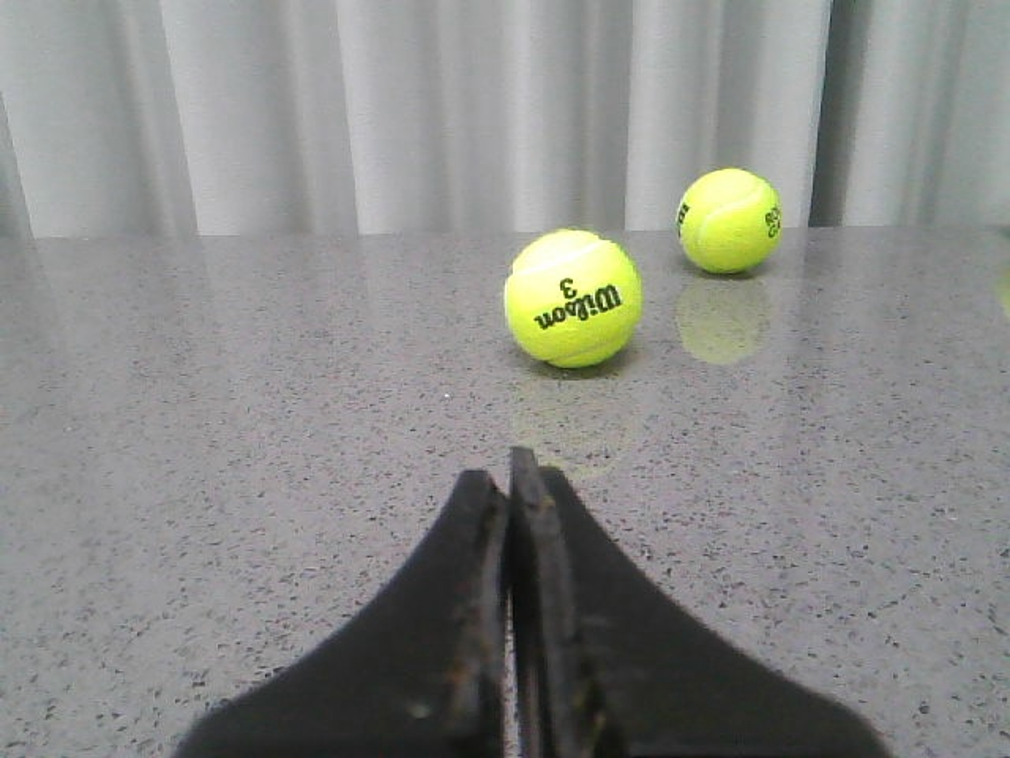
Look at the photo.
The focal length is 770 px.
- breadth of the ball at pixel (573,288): 6.9 cm.
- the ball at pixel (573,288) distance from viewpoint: 37.4 cm.
